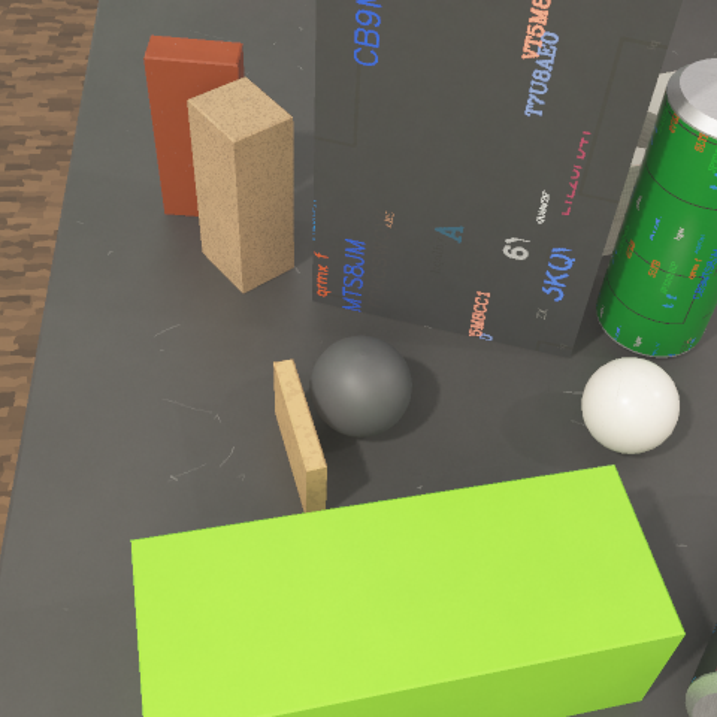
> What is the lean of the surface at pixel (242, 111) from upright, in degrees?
90°
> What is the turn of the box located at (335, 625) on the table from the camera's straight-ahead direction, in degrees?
76°
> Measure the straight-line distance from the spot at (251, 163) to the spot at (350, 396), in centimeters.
10.9 cm
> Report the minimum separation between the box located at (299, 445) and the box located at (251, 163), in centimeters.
7.2 cm
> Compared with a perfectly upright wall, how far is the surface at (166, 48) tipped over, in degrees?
90°
